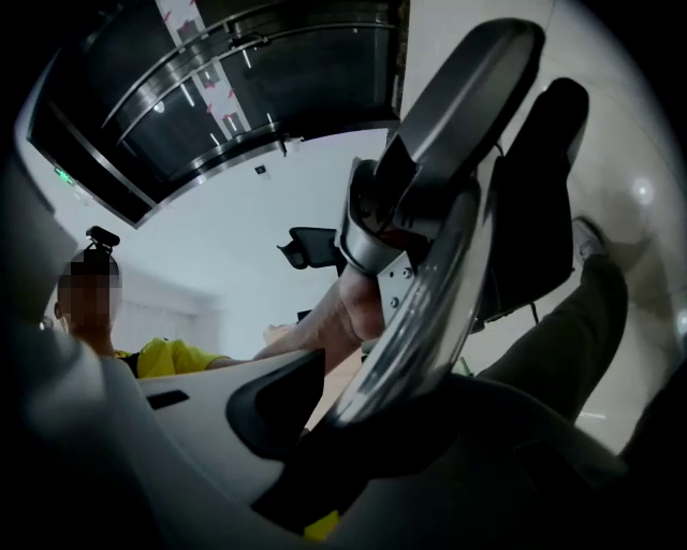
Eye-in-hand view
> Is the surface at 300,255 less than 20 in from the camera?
No.
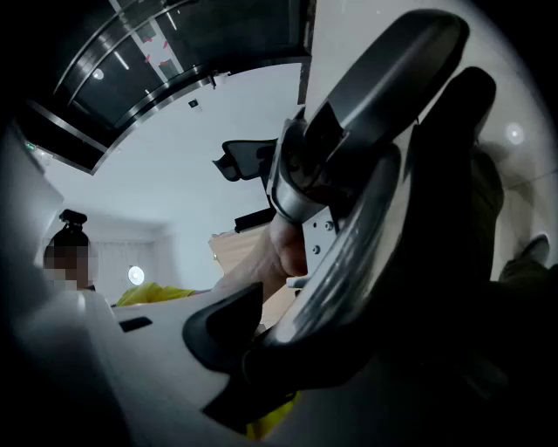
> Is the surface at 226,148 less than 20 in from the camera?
No.
